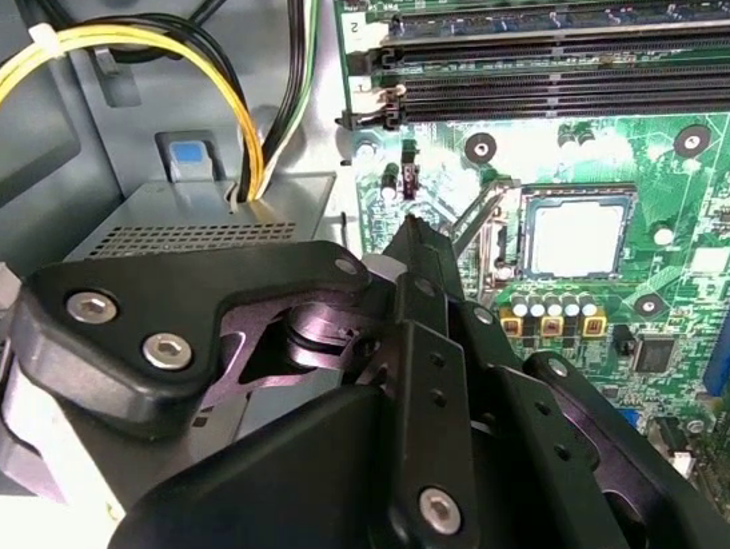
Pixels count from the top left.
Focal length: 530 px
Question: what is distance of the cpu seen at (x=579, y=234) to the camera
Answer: It's about 207 mm away.

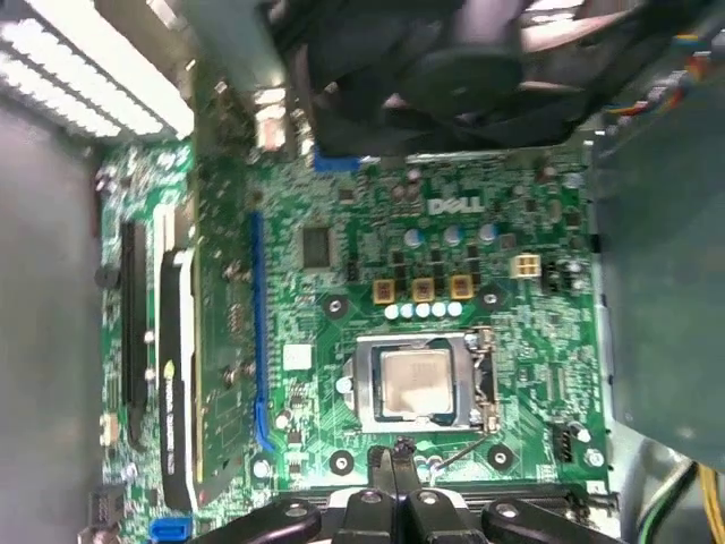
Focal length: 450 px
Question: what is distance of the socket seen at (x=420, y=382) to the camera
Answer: It's about 209 mm away.

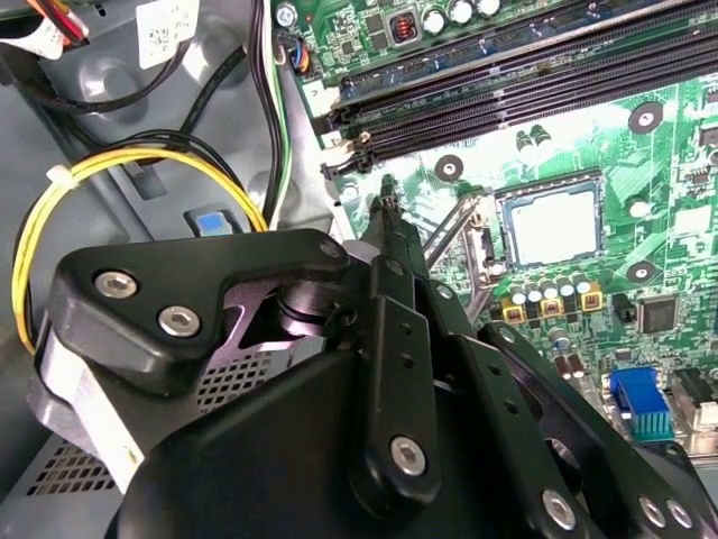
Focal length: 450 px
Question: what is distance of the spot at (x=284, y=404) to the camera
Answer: It's about 71 mm away.

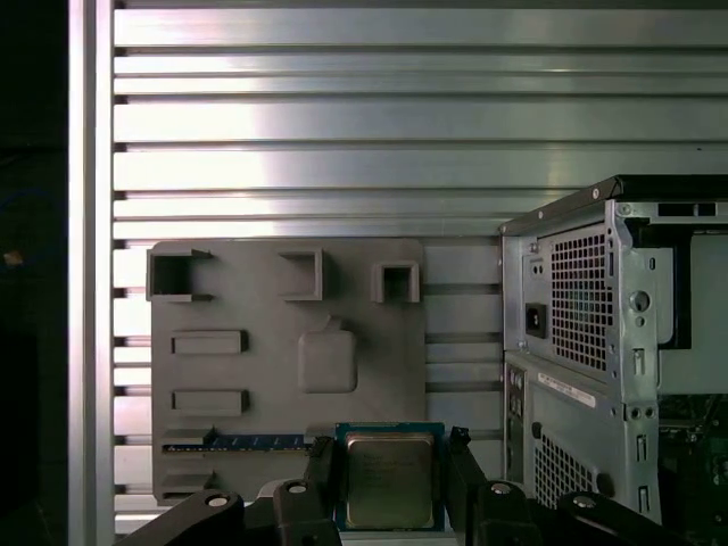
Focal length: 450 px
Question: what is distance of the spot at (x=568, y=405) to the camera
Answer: It's about 252 mm away.

